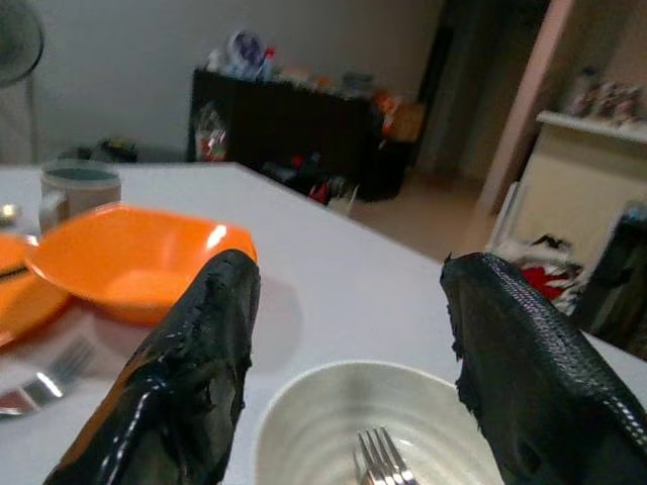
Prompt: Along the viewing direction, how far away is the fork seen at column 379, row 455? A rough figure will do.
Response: 24 cm from the camera.

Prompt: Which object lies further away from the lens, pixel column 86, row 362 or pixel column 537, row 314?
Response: It would be pixel column 86, row 362.

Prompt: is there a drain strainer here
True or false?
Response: false

